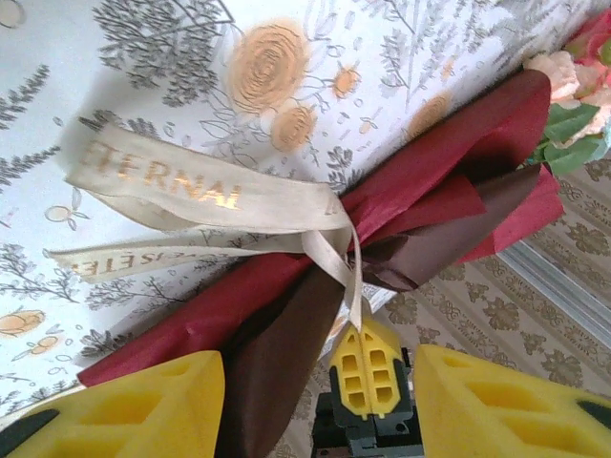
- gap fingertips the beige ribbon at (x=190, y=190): 0.073 metres
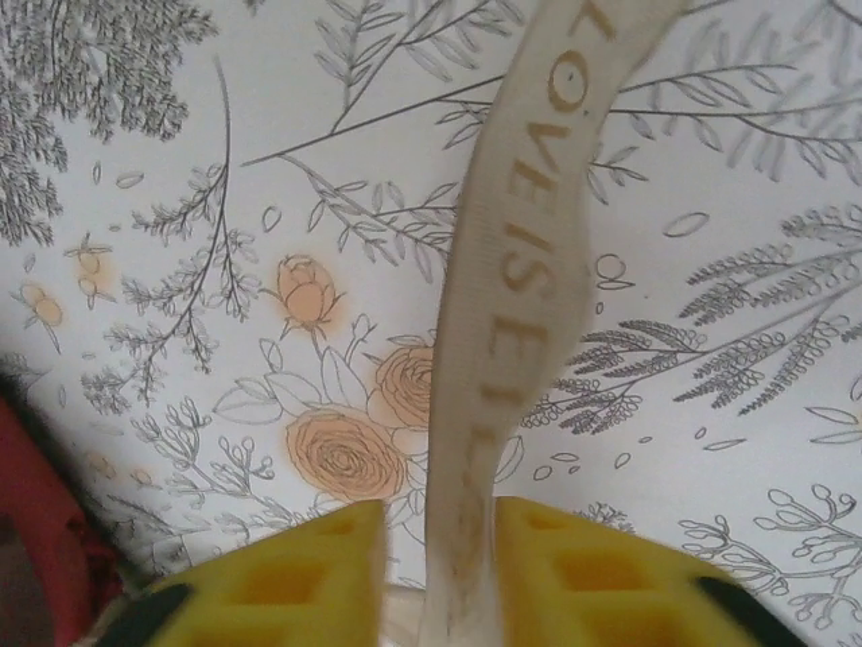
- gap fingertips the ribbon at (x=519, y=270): 0.049 metres
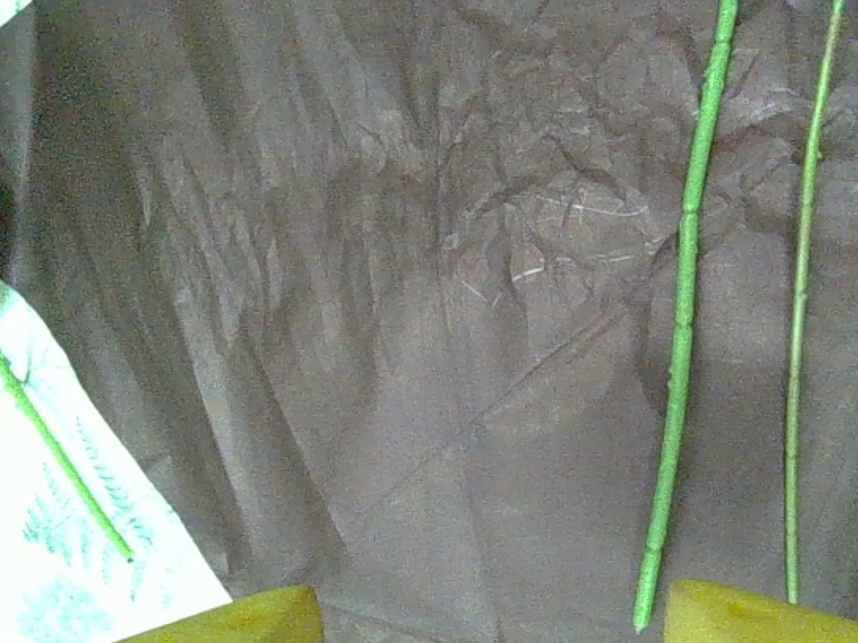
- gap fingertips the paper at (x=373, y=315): 0.162 metres
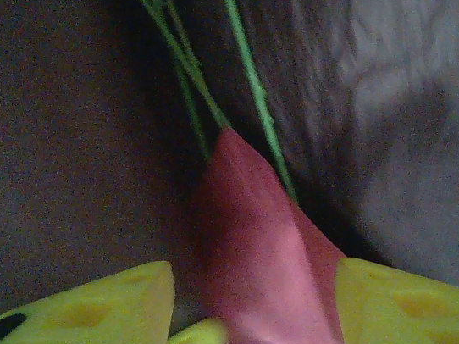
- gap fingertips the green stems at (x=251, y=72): 0.143 metres
